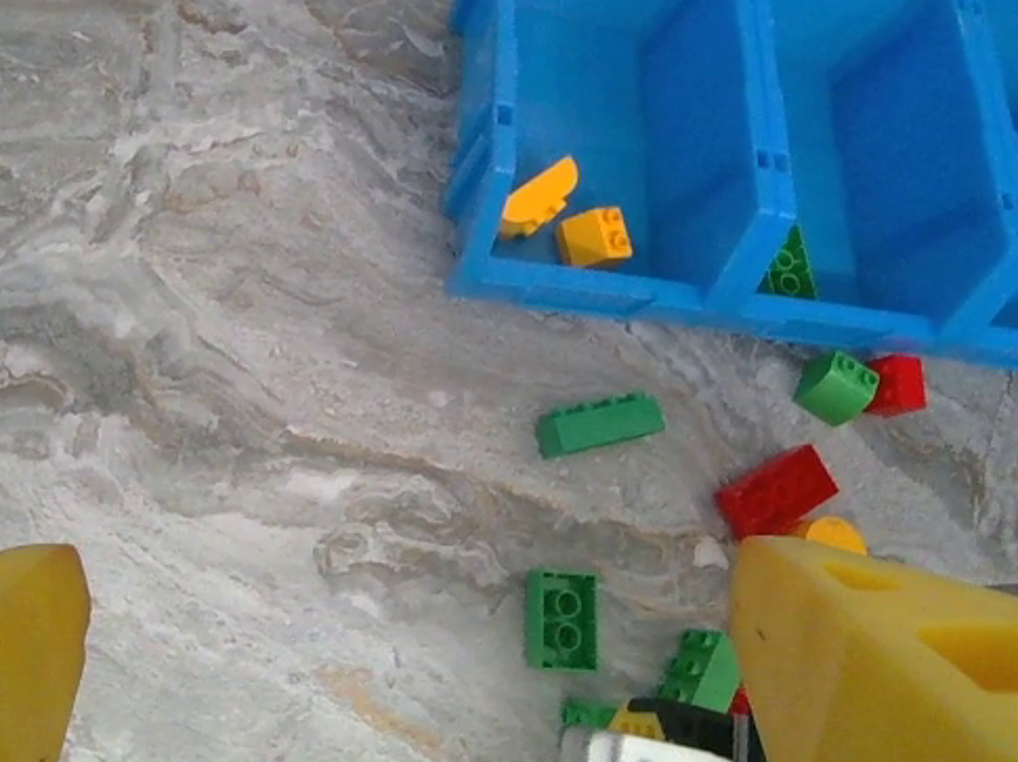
Input: i wonder if the green brick near x=559, y=618 is wider than 0.02 m
Answer yes or no.
Output: yes
Input: Camera distance of the green brick near x=559, y=618? Roughly is fine.
Output: 0.42 m
Input: Range to the green lego near x=834, y=391? Roughly is fine.
Output: 0.50 m
